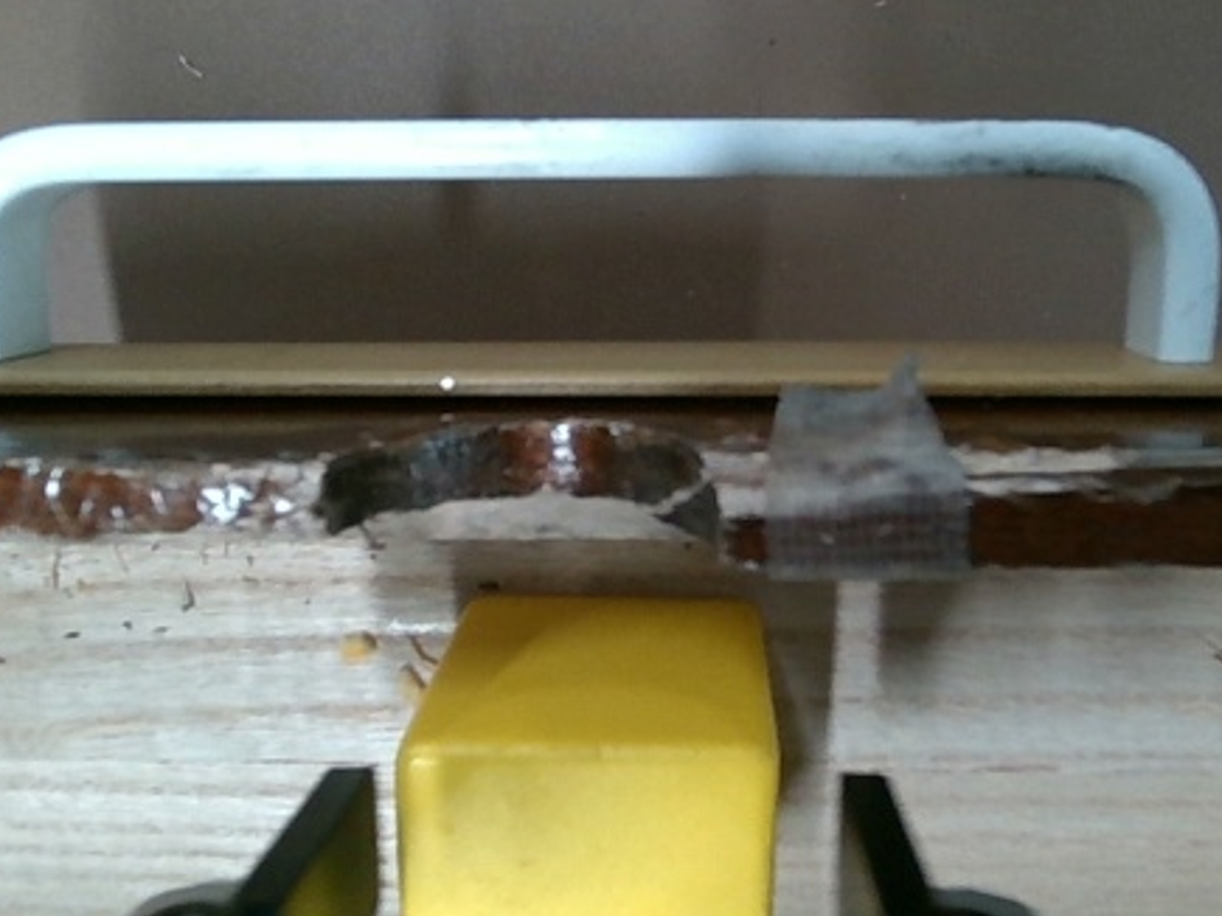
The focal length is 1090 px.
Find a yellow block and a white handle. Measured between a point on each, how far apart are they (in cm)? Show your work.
Yellow block: at (588, 754), depth ≈ 14.1 cm
White handle: at (9, 186), depth ≈ 14.0 cm
Offset in the image plane ≈ 10.5 cm
Depth offset = 14.1 - 14.0 = 0.1 cm
Total distance = sqrt(offset in the image plane^2 + depth offset^2) = sqrt(10.5^2 + 0.1^2) = 10.5 cm
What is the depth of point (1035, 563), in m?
0.113
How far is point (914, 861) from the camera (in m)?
0.128
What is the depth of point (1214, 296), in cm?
14.1
